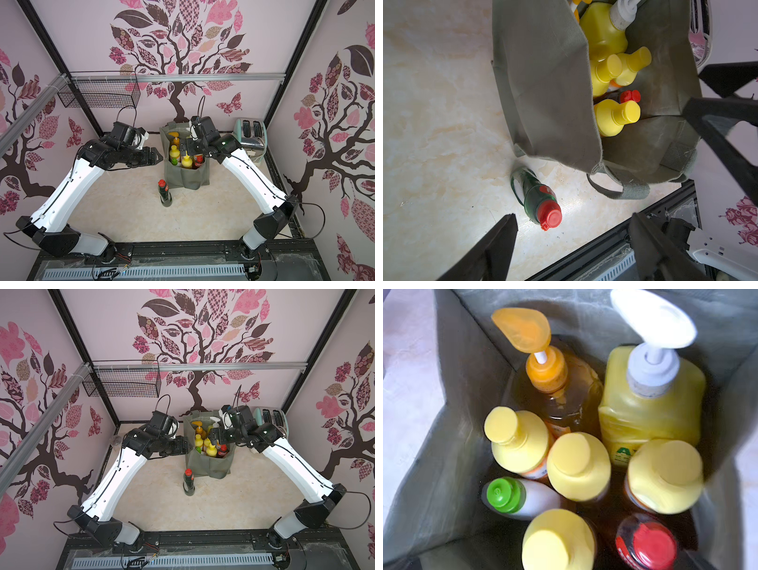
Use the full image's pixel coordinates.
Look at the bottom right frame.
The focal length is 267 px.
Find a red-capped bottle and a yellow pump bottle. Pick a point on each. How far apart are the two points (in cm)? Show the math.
Red-capped bottle: at (646, 549), depth ≈ 19.1 cm
Yellow pump bottle: at (652, 404), depth ≈ 20.3 cm
Gap across the image ≈ 9.8 cm
Depth gap = 20.3 − 19.1 = 1.2 cm
Distance = √(gap across the image² + depth gap²) = √(9.8² + 1.2²) = 9.9 cm
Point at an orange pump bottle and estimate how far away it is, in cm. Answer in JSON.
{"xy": [545, 376], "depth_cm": 23.0}
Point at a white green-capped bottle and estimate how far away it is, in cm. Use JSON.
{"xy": [508, 497], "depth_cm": 22.6}
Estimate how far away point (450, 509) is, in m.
0.222
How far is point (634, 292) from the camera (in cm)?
15.8
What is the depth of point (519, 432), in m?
0.207
